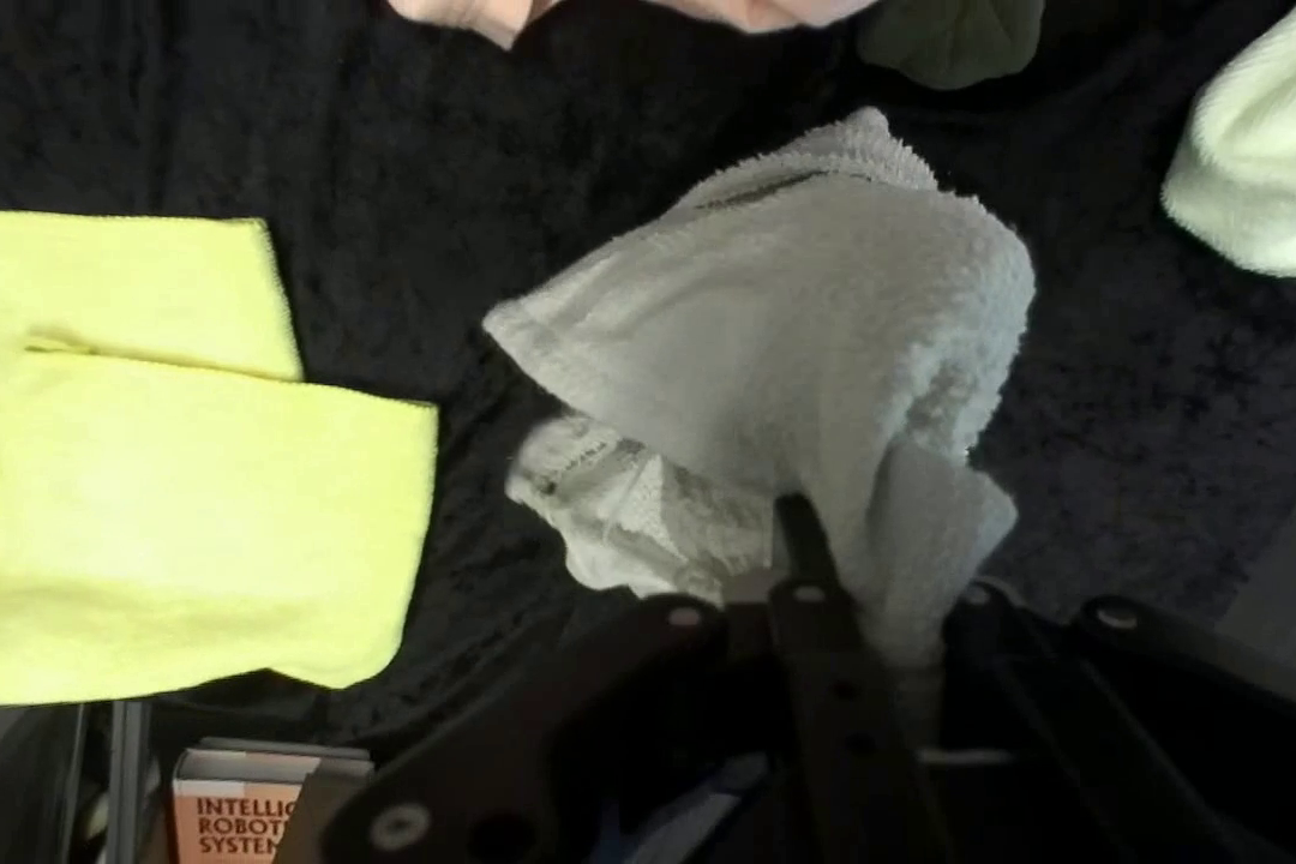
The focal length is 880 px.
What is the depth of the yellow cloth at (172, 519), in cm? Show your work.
True span ≈ 18.8 cm
Edge pixels: (172, 220), (172, 688)
Apparent span = 688 - 220 = 468 px
Depth = focal length * true span / apparent span = 880 * 18.8 / 468 = 35.4 cm
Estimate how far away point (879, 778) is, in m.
0.083
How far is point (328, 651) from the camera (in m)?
0.379
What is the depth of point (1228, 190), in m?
0.321
